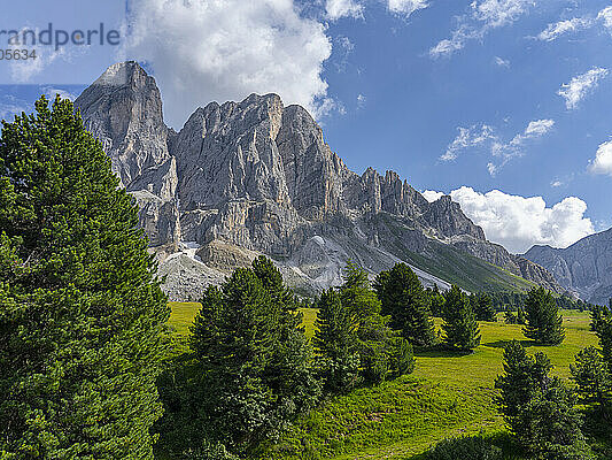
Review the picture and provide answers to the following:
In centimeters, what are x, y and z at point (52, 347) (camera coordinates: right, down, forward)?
(-1067, 496, 1310)

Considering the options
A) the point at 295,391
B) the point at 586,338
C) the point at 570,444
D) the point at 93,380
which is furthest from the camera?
the point at 586,338

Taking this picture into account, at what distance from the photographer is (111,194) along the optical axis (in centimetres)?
1811

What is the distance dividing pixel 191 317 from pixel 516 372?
66576mm

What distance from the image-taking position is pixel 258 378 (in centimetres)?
2729

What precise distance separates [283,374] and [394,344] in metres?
14.5

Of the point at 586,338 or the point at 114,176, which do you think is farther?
the point at 586,338

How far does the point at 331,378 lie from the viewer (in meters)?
31.2

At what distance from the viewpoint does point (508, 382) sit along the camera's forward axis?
21.2 metres

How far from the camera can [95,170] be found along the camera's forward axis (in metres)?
17.6

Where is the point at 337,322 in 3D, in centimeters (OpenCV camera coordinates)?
(316, 960, 3309)

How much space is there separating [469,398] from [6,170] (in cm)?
3681

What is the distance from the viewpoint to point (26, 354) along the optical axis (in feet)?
42.3

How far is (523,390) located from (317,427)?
1610cm

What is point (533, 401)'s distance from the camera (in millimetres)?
18676

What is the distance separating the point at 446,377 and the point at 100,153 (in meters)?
37.1

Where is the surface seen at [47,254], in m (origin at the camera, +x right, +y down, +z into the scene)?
(-11.91, 1.15, 14.36)

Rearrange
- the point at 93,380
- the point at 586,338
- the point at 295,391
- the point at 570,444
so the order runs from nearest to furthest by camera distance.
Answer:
the point at 93,380 < the point at 570,444 < the point at 295,391 < the point at 586,338

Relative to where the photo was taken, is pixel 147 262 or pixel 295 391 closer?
pixel 147 262

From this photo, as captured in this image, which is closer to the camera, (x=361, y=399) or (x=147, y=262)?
(x=147, y=262)

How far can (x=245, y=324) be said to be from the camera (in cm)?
2886

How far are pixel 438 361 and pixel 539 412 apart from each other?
2592cm

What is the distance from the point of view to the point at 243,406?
2591 centimetres
